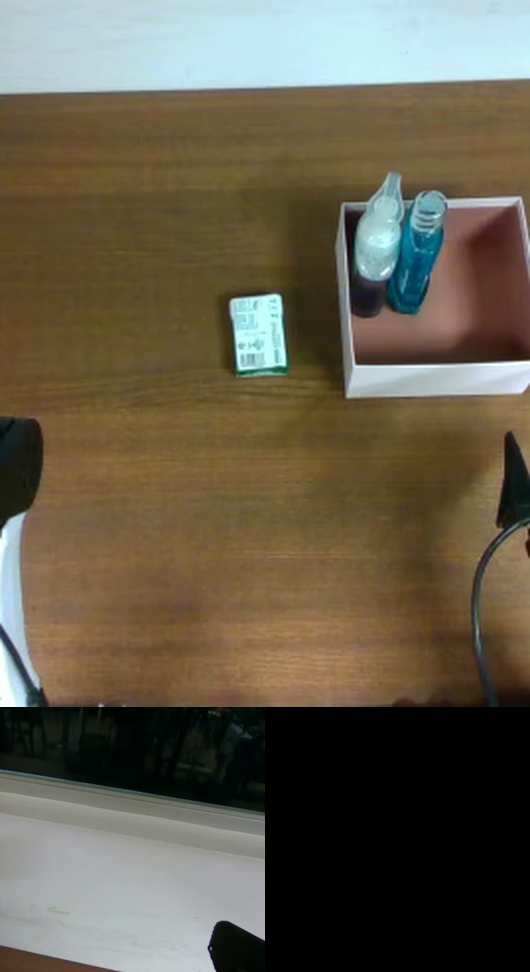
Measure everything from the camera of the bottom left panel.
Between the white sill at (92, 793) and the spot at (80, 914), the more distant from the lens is the spot at (80, 914).
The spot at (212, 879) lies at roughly 38 centimeters from the camera.
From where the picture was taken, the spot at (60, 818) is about 33 centimeters away.
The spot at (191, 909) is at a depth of 42 centimeters.
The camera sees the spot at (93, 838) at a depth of 34 centimeters.
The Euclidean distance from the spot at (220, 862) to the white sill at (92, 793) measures 18 centimeters.
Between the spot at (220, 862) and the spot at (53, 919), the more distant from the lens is the spot at (53, 919).
